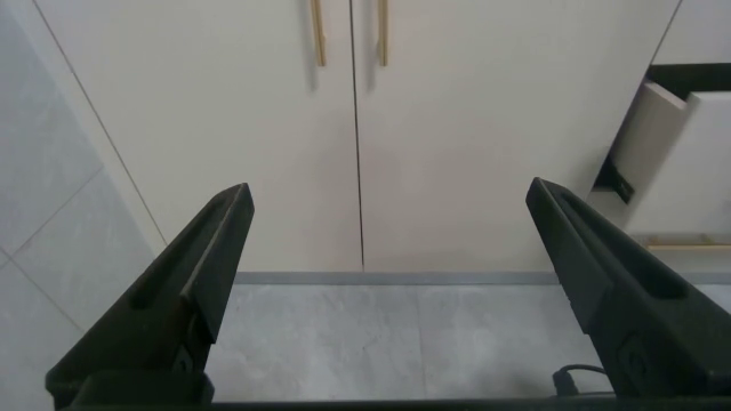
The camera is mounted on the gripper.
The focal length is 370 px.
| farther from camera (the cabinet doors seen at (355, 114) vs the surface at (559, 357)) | surface at (559, 357) |
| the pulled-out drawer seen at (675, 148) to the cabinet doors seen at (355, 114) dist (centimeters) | 43.8 |
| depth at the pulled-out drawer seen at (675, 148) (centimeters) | 47.5 |
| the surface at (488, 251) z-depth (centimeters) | 73.6 |
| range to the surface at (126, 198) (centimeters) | 66.0 |
